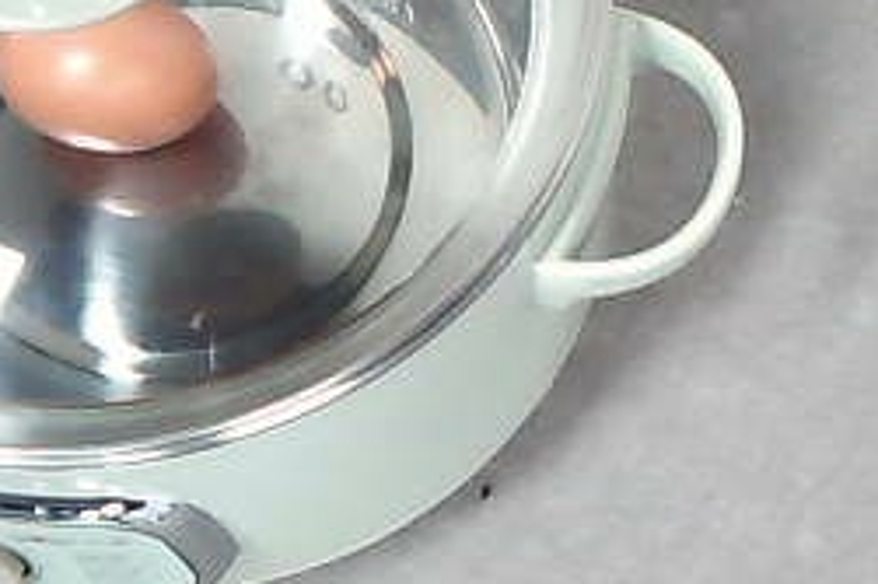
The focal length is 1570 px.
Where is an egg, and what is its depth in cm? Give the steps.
Location: (106, 82)
Endpoints: (10, 108), (214, 59)
Apparent span = √((214 − 10)² + (108 − 59)²) = 210 px
Actual span ≈ 5.3 cm
Depth = focal length × actual span ÷ apparent span = 1570 × 5.3 ÷ 210 = 39.6 cm
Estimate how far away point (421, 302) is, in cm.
34.2
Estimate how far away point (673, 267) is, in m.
0.360
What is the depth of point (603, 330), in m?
0.480
